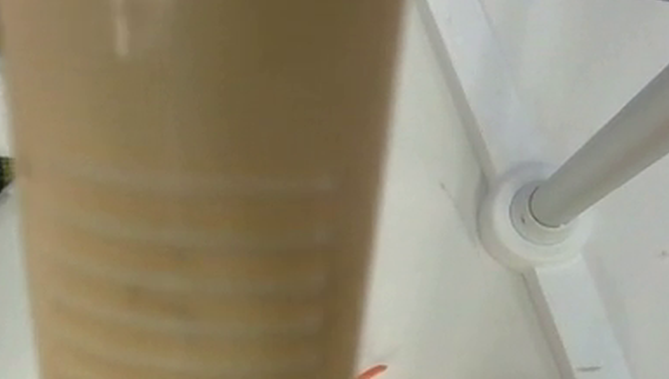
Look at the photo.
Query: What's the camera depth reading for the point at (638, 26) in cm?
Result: Depth: 49.4 centimeters.
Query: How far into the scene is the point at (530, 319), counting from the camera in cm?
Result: It's about 44.6 centimeters away.
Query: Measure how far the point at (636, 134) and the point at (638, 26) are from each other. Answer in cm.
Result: About 23.5 centimeters apart.
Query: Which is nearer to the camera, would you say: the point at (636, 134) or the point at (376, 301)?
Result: The nearer one is the point at (636, 134).
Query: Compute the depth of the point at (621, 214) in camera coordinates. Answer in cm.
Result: 46.4 centimeters from the camera.
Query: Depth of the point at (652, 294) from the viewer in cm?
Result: Depth: 45.1 centimeters.
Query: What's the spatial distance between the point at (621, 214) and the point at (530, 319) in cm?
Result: Straight line: 8.1 centimeters.
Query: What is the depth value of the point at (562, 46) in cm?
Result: It's 49.0 centimeters away.
